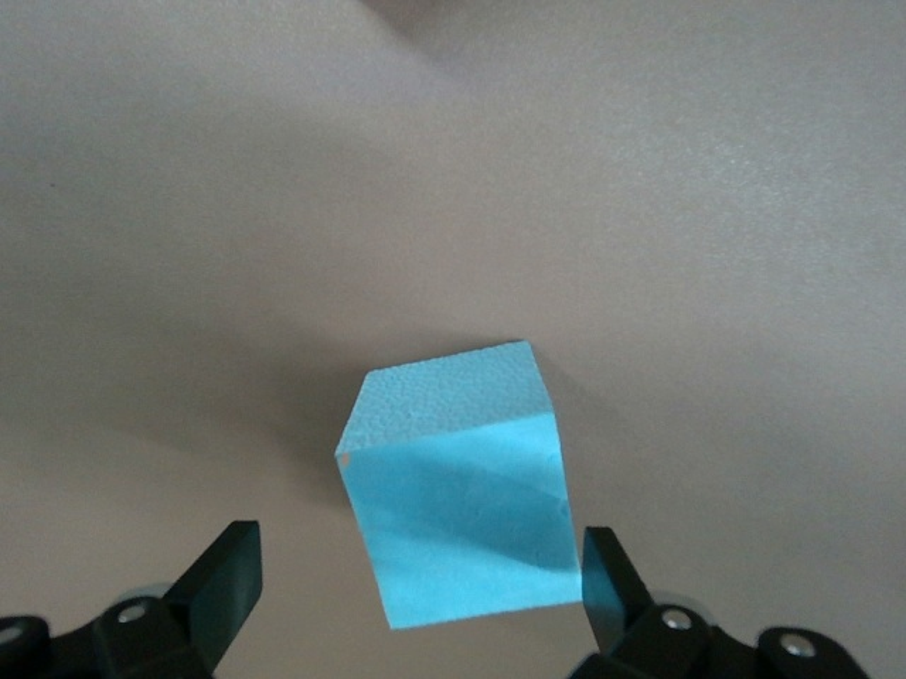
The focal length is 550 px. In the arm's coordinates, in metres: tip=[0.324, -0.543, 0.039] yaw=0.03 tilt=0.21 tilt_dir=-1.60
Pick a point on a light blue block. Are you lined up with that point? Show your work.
Light blue block: at (462, 488)
Going straight down, the gripper lands at: (423, 552)
Error right in the picture ≈ 0.013 m
Error up in the picture ≈ 0.031 m
Picture right, in the arm's axes = (cos(yaw), sin(yaw)) = (cos(0.03), sin(0.03)) = (1.000, 0.030)
Picture up, in the arm's axes = (-sin(yaw), cos(yaw)) = (-0.030, 1.000)
Move = error right × picture right + error up × picture up = 0.013 × (1.000, 0.030) + 0.031 × (-0.030, 1.000) = (0.012, 0.031) m
New position = tip + move = (0.324, -0.543) + (0.012, 0.031) = (0.336, -0.512) m
Length of the move = √(0.012² + 0.031²) = 0.033 m
Lined up (within 0.02 m)? 0.033 ≥ 0.02, so no
